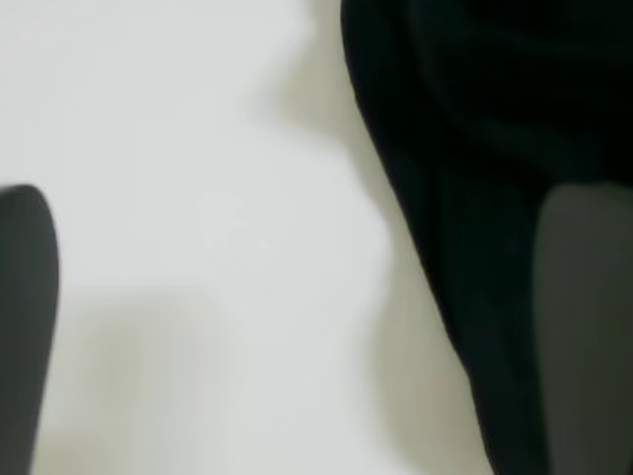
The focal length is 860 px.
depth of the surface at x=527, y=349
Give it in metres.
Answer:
Roughly 0.203 m
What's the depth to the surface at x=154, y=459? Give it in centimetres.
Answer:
Roughly 25.7 cm
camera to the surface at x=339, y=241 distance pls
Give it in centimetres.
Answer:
Roughly 22.4 cm
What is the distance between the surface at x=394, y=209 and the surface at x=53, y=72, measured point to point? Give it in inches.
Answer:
Roughly 4.5 in
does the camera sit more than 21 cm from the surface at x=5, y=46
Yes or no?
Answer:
Yes
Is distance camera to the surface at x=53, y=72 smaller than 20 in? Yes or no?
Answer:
Yes
